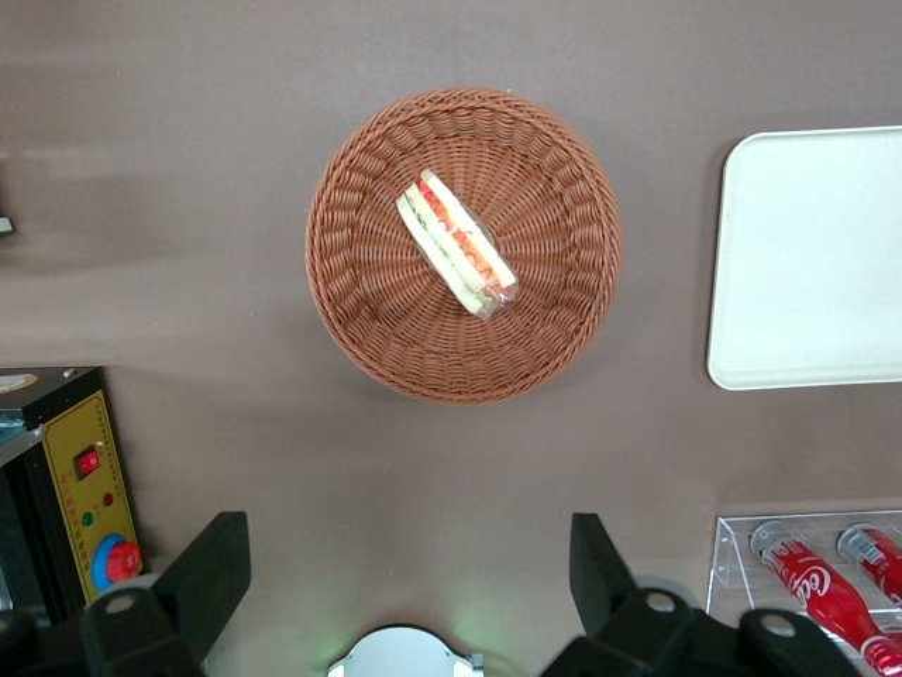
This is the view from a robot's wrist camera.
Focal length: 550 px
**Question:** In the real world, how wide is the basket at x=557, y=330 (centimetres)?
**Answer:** 29.0 centimetres wide.

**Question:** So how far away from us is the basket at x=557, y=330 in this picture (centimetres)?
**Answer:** I'd estimate 55.5 centimetres.

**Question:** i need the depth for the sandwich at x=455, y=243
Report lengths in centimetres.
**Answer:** About 46.6 centimetres from the camera.

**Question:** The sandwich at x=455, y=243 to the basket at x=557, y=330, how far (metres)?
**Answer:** Around 0.154 metres.

